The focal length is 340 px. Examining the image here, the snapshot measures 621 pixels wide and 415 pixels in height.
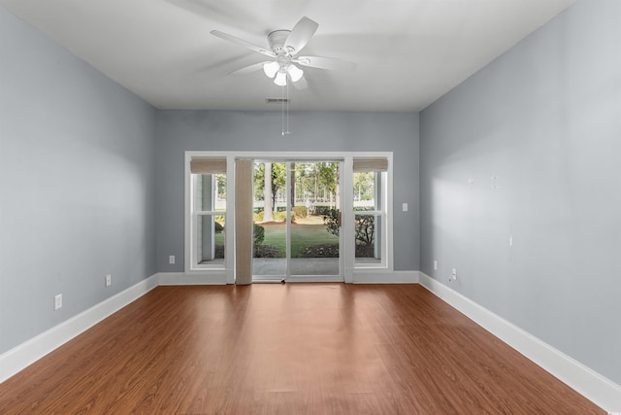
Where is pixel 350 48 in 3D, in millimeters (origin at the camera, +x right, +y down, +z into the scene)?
(379, -1497, 3240)

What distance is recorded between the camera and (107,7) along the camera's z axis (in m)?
2.56

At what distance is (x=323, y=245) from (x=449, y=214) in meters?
2.09

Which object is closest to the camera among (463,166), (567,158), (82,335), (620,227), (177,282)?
(620,227)

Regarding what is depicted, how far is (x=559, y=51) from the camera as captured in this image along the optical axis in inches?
103

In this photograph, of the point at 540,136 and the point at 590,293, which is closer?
the point at 590,293

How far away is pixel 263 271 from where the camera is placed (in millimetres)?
5809

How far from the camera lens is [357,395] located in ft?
7.52

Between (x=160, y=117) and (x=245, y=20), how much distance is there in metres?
3.18

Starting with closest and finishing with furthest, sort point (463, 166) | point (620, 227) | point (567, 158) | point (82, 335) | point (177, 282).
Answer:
point (620, 227) < point (567, 158) < point (82, 335) < point (463, 166) < point (177, 282)

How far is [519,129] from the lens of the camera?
3.07 meters

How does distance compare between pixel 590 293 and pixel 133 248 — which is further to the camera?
pixel 133 248

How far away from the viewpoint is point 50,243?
3008 mm

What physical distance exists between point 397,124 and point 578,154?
3.29m

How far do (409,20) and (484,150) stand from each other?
163 cm

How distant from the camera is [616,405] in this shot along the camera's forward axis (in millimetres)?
2086

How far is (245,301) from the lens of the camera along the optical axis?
4.48 metres

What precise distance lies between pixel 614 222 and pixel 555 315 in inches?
34.4

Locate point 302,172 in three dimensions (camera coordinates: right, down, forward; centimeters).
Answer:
(-13, -57, 564)

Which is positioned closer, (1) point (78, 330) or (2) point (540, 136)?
(2) point (540, 136)

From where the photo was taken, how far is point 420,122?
5.50 metres

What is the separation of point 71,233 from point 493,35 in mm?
4238

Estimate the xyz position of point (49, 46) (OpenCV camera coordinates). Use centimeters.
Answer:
(-228, -141, 301)
